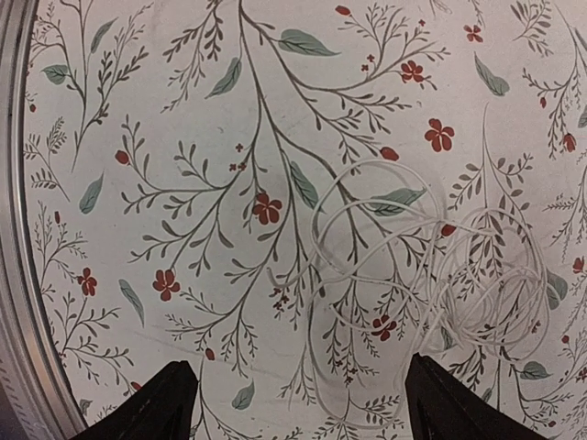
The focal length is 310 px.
What's the 3D distance the spot at (527, 391) to the spot at (340, 422) (centimeters)? Reply in plain English. -> It comes to 13.4 cm.
What's the 3D distance the spot at (349, 171) to the spot at (226, 294) (centimeters)? Reply in plain English. -> It comes to 9.1 cm.
What's the 3D distance the spot at (318, 379) to the spot at (213, 309) (centimeters)? Reply in plain English. -> It comes to 7.2 cm.
Depth of the spot at (318, 379) from the viewer (centimeters)? Reply in plain English. -> The camera is 16.2 cm from the spot at (318, 379).
Compute the depth of the spot at (527, 391) in camera coordinates. (in centimeters) Reply in plain English. -> Roughly 15.1 cm.
Does the gap between the lens and the spot at (213, 309) exceed 40 cm? -> no
